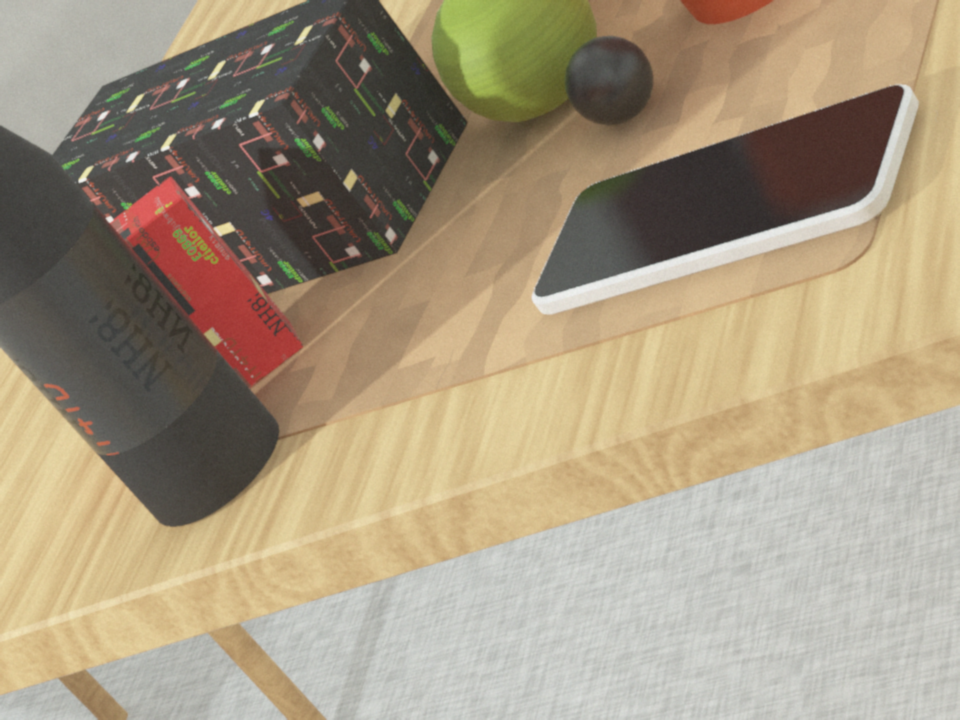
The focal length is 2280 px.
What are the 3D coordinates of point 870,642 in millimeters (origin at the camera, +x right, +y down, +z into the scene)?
(324, 235, 1895)

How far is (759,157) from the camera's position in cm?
80.1

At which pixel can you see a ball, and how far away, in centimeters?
(609,80), 88.0 centimeters

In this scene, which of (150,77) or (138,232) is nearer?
(138,232)

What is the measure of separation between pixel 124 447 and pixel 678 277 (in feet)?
0.708

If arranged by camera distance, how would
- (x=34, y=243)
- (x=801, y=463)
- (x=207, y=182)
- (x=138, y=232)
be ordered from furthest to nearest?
(x=801, y=463), (x=207, y=182), (x=138, y=232), (x=34, y=243)

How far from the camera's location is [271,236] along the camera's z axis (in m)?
0.952

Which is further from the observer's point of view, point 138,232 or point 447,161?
point 447,161

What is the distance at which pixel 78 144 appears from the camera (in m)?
1.005

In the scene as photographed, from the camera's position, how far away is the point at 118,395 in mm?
829

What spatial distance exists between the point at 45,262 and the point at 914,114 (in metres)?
0.306

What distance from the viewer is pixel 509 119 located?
0.939 meters

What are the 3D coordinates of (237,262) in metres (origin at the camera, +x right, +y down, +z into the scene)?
(-0.097, -0.039, 0.910)

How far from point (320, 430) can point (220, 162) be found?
5.36 inches

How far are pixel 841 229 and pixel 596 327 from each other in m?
0.097

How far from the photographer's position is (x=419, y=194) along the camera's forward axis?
0.953 m

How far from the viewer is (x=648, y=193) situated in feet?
2.720

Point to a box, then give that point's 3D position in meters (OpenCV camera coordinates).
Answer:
(279, 138), at (-0.080, -0.088, 0.910)

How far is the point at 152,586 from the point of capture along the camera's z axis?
33.30 inches
